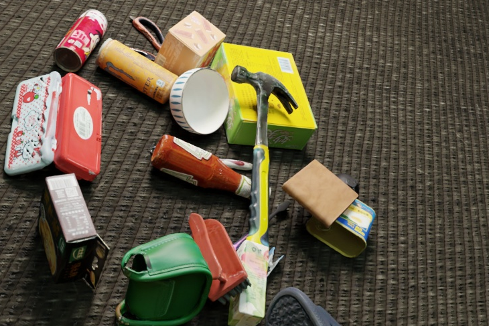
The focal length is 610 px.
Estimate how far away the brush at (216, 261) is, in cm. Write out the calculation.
Edge pixels: (193, 212), (217, 301)
Actual span parallel to the image plane ~ 13.3 cm
Apparent span = sqrt((217 - 193)**2 + (301 - 212)**2) = 92 px
Distance = focal length * actual span / apparent span = 610 * 13.3 / 92 = 88.2 cm
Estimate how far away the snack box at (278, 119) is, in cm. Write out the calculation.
Edge pixels: (268, 49), (269, 146)
Actual span parallel to the image plane ~ 18.6 cm
Apparent span = sqrt((269 - 268)**2 + (146 - 49)**2) = 97 px
Distance = focal length * actual span / apparent span = 610 * 18.6 / 97 = 117.0 cm
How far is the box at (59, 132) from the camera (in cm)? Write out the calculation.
Edge pixels: (77, 74), (77, 178)
Actual span parallel to the image plane ~ 16.4 cm
Apparent span = 178 - 74 = 104 px
Distance = focal length * actual span / apparent span = 610 * 16.4 / 104 = 96.2 cm
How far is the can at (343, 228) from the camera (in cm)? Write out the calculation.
Edge pixels: (311, 216), (363, 250)
Actual span parallel to the image plane ~ 10.6 cm
Apparent span = sqrt((363 - 311)**2 + (250 - 216)**2) = 62 px
Distance = focal length * actual span / apparent span = 610 * 10.6 / 62 = 104.3 cm
